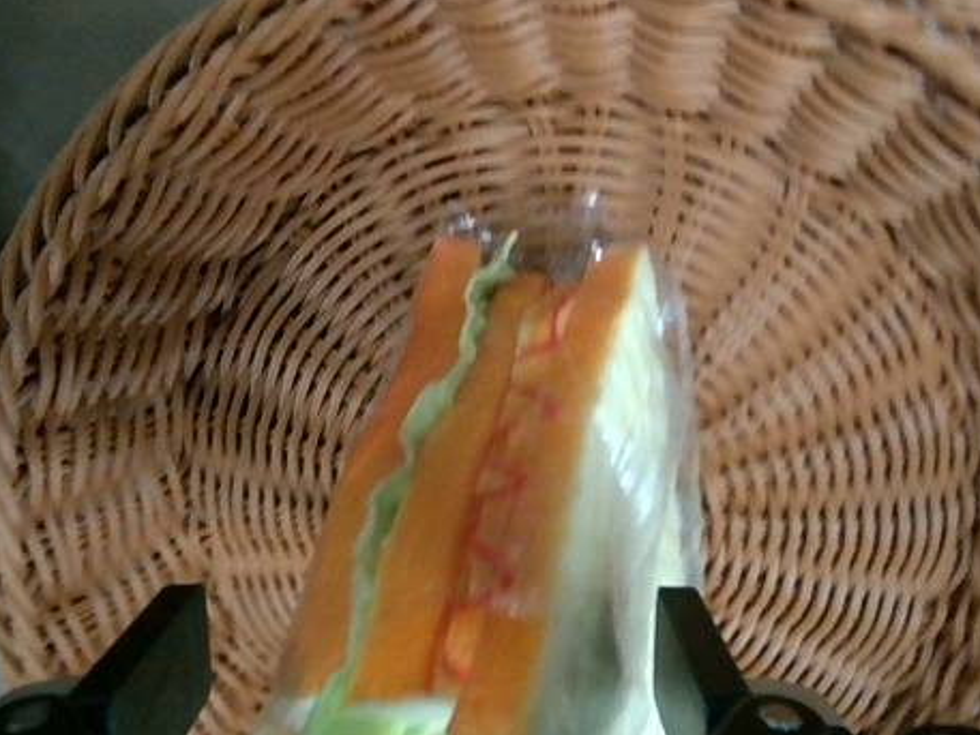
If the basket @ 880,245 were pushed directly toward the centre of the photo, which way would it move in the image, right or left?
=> left
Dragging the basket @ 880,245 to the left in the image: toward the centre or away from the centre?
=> toward the centre
